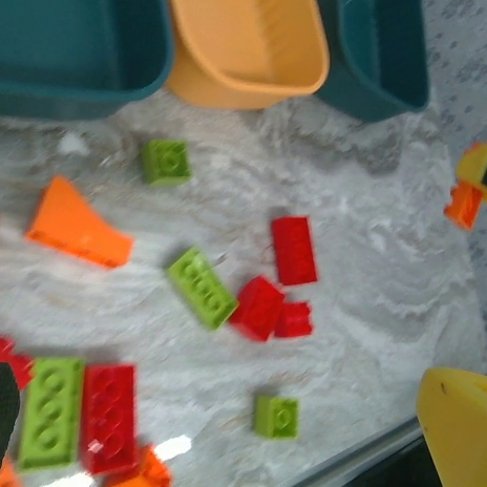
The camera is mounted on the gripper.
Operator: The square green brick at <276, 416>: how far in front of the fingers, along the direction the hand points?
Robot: 17.0 centimeters
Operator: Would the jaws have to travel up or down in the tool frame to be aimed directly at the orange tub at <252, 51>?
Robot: up
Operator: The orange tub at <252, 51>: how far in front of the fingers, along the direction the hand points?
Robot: 38.6 centimeters
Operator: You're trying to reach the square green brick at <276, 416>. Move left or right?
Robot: right
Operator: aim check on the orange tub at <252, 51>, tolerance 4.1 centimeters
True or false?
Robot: false
